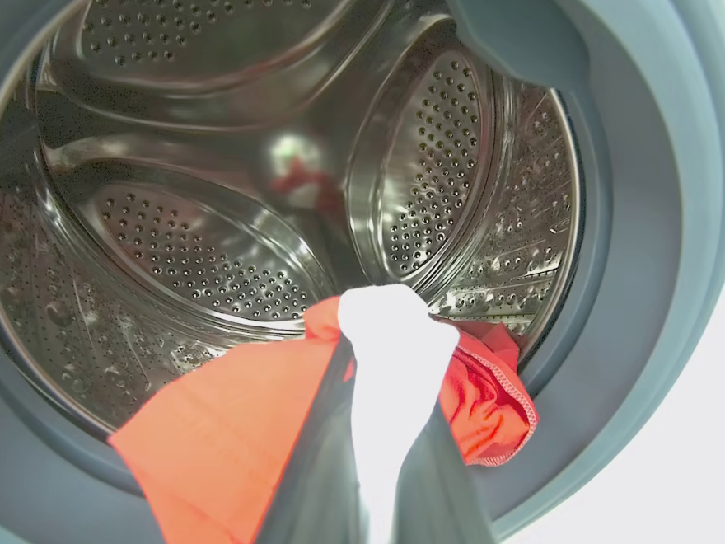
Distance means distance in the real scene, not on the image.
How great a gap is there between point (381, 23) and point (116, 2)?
9.01 inches

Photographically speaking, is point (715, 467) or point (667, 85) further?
point (715, 467)

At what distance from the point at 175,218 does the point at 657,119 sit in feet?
1.41

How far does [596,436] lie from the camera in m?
0.20

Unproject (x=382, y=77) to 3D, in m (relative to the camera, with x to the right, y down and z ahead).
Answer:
(0.019, -0.188, 0.381)

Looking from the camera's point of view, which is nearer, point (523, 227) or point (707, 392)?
point (707, 392)

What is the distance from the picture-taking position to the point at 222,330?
1.626 ft

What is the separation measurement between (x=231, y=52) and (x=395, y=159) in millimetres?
186

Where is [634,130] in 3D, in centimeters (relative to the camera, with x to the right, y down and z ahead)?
(9.0, -4.7, 12.6)

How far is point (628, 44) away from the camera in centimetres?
9.4

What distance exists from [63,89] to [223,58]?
0.473 feet

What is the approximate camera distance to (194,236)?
1.456 feet

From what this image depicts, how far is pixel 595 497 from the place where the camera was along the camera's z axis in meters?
0.23

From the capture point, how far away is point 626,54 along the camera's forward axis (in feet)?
0.32

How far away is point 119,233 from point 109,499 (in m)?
0.31

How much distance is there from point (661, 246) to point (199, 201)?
0.40 meters

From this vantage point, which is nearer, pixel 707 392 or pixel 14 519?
pixel 14 519

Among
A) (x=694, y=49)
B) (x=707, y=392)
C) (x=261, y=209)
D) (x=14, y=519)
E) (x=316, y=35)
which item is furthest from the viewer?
(x=261, y=209)

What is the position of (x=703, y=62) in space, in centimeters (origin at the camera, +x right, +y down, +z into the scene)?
(9.3, -5.7, 10.0)

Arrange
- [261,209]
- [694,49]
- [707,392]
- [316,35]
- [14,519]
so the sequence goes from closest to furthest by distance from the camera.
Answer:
[694,49] < [14,519] < [707,392] < [316,35] < [261,209]

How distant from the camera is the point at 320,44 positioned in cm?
35.7

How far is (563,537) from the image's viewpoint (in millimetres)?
251

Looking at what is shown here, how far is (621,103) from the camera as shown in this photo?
121mm
